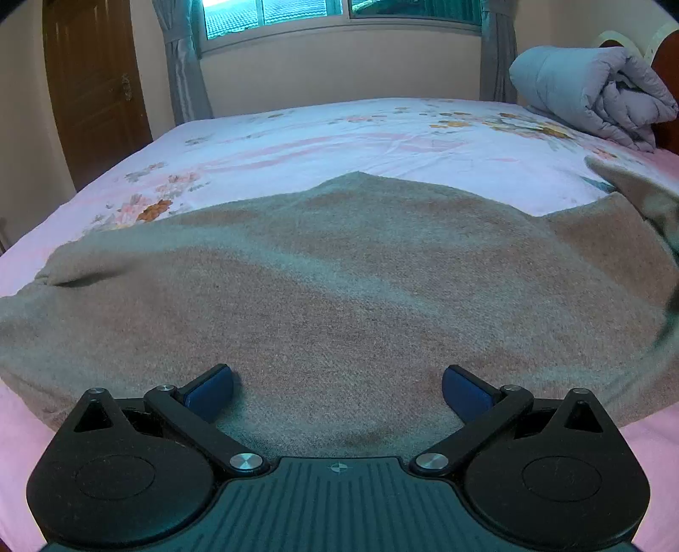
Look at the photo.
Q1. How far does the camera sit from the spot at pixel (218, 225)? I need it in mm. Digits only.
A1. 241

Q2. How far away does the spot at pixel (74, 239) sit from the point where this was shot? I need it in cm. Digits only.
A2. 33.2

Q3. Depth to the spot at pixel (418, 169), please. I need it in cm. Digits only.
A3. 35.1

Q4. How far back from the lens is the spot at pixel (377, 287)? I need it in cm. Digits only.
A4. 17.4

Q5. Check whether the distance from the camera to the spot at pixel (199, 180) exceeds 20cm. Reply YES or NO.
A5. YES

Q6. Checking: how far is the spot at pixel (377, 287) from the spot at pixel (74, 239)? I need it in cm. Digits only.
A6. 43.3

